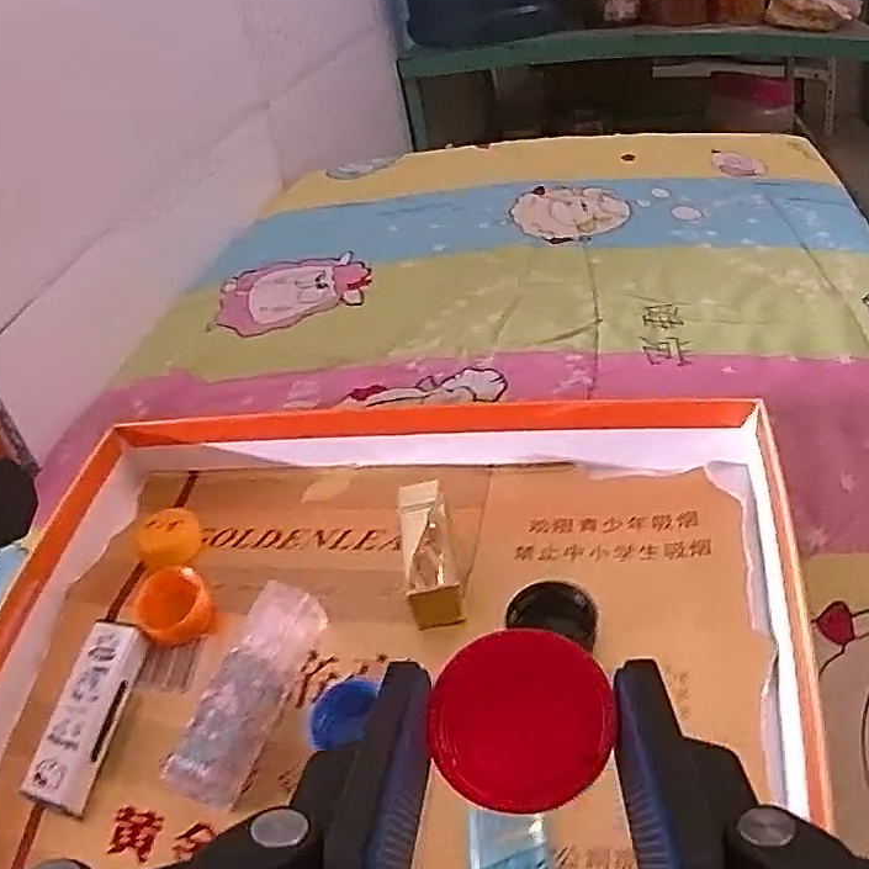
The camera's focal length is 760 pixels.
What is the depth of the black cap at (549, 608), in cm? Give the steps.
True size: about 2.9 cm
Edge pixels: (513, 597), (597, 623)
Size in the image = sqrt((597 - 513)^2 + (623 - 597)^2) = 88 px
Depth = focal length * true size / size in the image = 760 * 2.9 / 88 = 25.0 cm
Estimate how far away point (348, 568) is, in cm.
28.7
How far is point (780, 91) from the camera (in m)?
1.556
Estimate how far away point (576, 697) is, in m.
0.115
